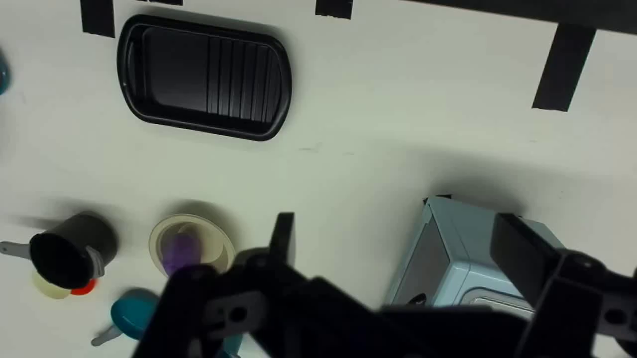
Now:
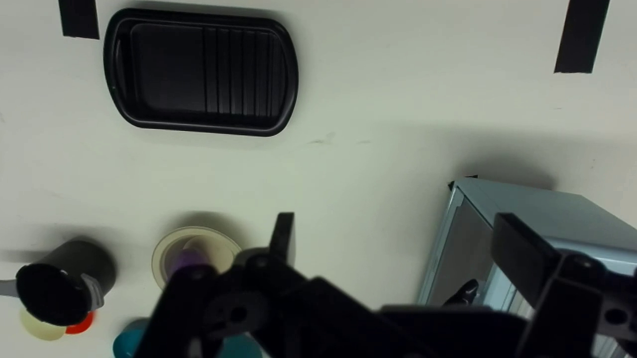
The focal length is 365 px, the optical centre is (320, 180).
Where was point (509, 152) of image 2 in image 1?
[483, 176]
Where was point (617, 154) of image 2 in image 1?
[584, 189]
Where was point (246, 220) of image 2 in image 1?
[236, 212]
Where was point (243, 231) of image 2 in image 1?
[233, 223]
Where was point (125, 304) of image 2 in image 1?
[123, 274]
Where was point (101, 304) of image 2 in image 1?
[102, 274]
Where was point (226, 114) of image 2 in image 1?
[224, 116]
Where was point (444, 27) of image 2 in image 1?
[431, 56]
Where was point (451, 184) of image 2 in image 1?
[425, 200]
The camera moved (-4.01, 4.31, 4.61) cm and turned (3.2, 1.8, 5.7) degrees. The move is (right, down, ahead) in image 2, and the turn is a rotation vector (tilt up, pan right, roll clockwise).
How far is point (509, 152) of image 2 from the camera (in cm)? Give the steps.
Same point in image 1: (483, 176)
Lens distortion: small
Corrected for the turn = (483, 176) rotated by (-3.2, -1.8, -5.7) degrees = (469, 181)
Shift in x = 469 - 509 = -40 px
Pixels from centre = 469 - 320 = 149 px
Depth = (focal length * move right - pixels from centre * move ahead) / shift = (365 * (-4.01) - 149 * 4.61) / (-40) = (-1463.65 - 686.89) / (-40) = -2150.54 / (-40) = 53.8 cm
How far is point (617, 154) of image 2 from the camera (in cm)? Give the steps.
Same point in image 1: (584, 189)
Lens distortion: small
Corrected for the turn = (584, 189) rotated by (-3.2, -1.8, -5.7) degrees = (568, 184)
Shift in x = 568 - 617 = -49 px
Pixels from centre = 568 - 320 = 248 px
Depth = (focal length * move right - pixels from centre * move ahead) / shift = (365 * (-4.01) - 248 * 4.61) / (-49) = (-1463.65 - 1143.28) / (-49) = -2606.93 / (-49) = 53.2 cm
